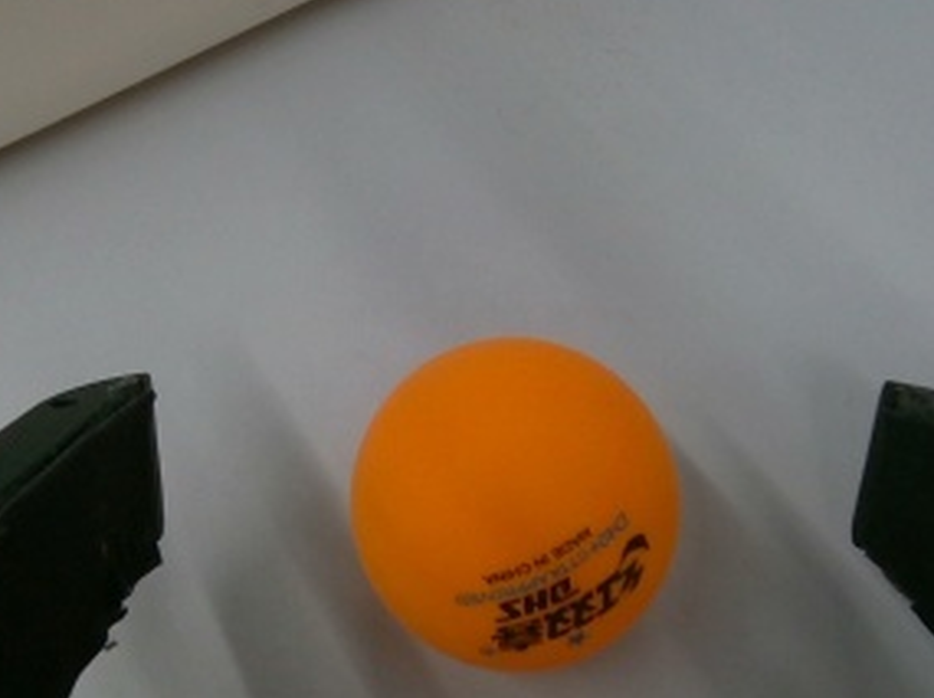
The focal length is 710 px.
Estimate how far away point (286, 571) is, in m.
0.11
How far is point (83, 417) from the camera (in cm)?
6.5
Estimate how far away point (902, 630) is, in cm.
9.8
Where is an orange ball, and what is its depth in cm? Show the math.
Location: (516, 470)
Edges: (514, 339), (514, 666)
Size in the image = 666 − 339 = 327 px
Real size ≈ 3.6 cm
Depth = focal length × real size ÷ size in the image = 710 × 3.6 ÷ 327 = 7.8 cm
